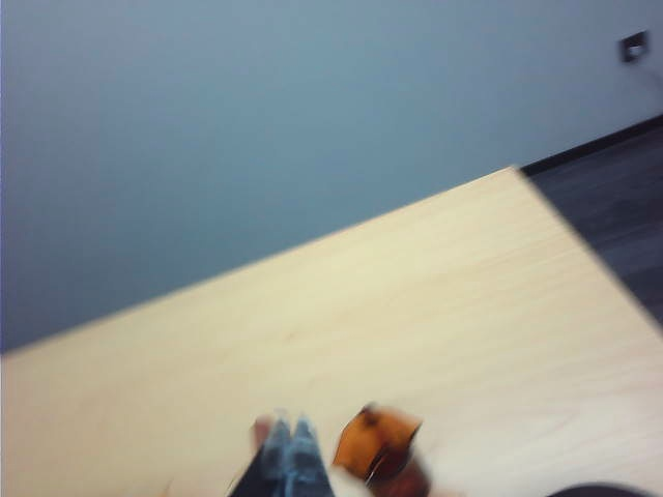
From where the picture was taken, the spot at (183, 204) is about 188 cm away.
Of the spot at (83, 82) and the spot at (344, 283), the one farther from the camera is the spot at (83, 82).
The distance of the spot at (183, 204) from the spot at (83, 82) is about 54 cm.
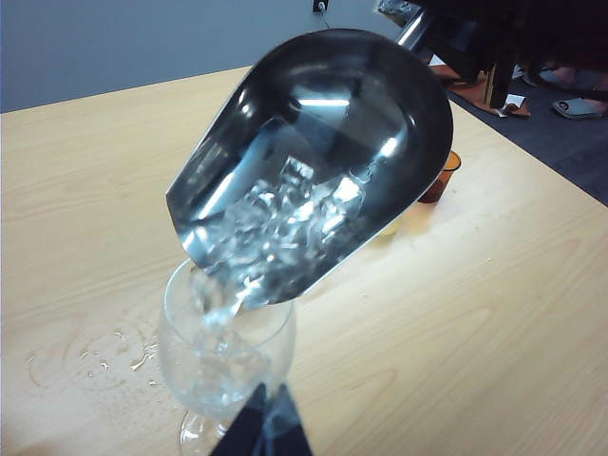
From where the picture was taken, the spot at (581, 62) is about 23 cm away.
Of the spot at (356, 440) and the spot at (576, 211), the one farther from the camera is the spot at (576, 211).
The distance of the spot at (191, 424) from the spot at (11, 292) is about 22 cm.
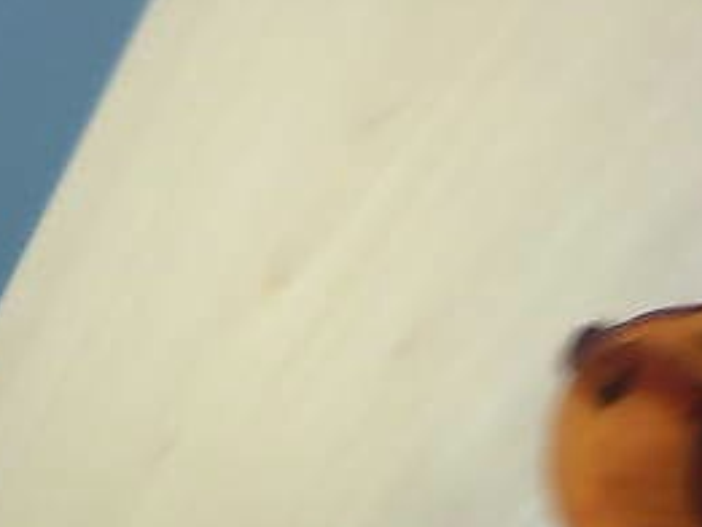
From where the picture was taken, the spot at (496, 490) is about 37 cm away.
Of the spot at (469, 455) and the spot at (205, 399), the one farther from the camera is the spot at (205, 399).
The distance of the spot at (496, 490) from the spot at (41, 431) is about 31 cm.
